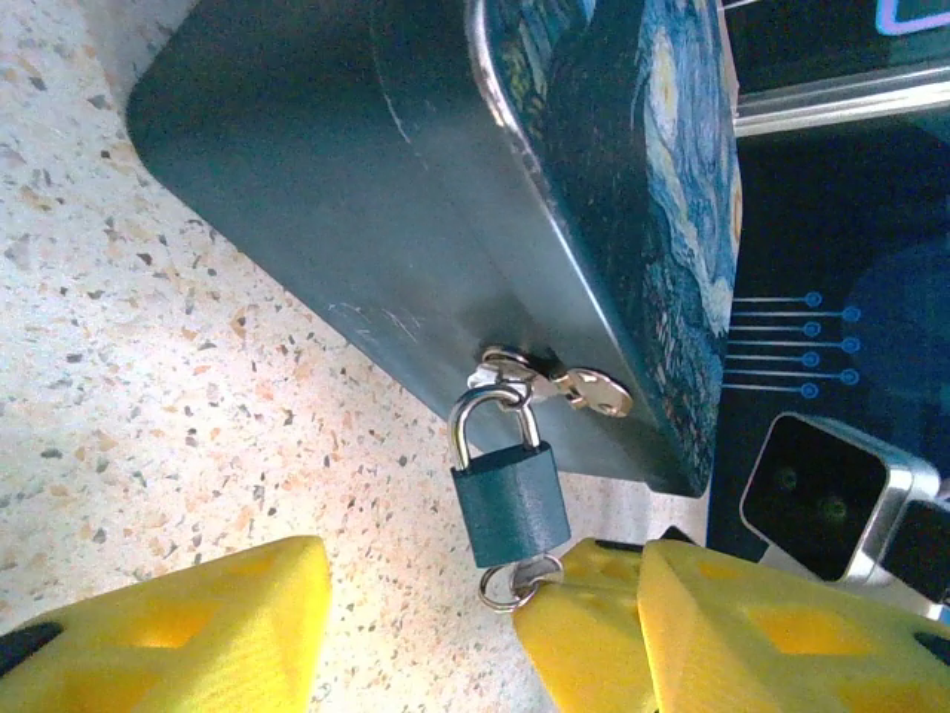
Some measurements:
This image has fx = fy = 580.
In this image, would the tin at (371,193) be right or left of the hasp at (558,378)? Return JSON.
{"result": "left"}
For the tin at (371,193) to reach the location of the padlock at (508,498), what distances along the camera's left/right, up/down and forward/back are needed? [meters] Positive means right and up and forward. Return JSON.
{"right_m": 0.023, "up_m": -0.056, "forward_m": 0.039}
On the screen, to get to the hasp at (558,378), which vertical direction does the tin at (371,193) need to take? Return JSON.
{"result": "down"}
